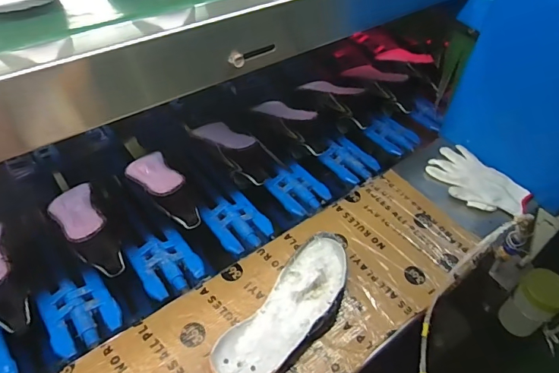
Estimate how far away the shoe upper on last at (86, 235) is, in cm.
66.9
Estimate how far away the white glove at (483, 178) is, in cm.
82.2
